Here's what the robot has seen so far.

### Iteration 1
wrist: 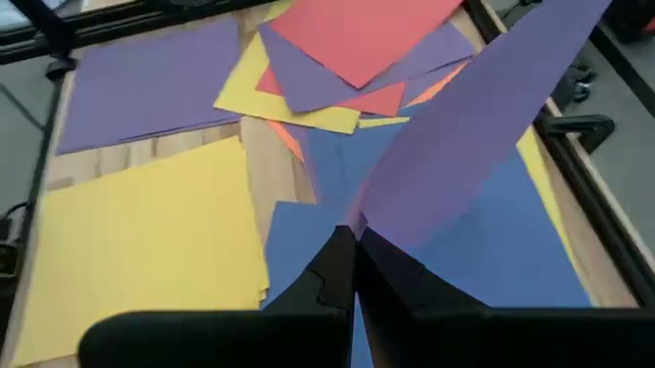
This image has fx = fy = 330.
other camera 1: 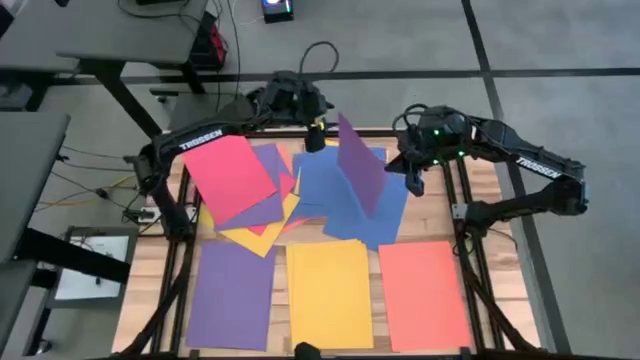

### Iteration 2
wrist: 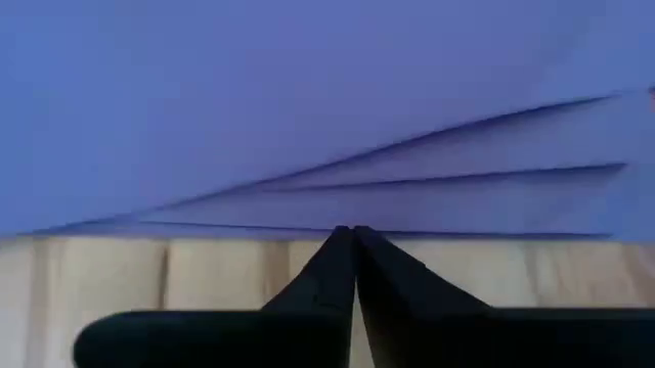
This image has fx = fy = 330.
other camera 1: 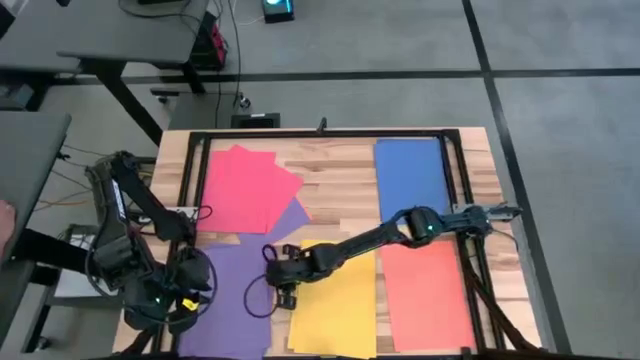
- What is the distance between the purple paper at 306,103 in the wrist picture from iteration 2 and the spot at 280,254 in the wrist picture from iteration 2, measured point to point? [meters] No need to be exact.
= 0.05
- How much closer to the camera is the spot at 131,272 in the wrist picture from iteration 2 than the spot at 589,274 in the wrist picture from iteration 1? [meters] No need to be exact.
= 0.26
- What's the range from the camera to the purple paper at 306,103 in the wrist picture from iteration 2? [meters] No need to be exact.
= 0.12
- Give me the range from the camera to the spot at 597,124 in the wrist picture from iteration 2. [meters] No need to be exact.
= 0.10
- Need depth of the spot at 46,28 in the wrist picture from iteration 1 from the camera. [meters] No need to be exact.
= 0.59
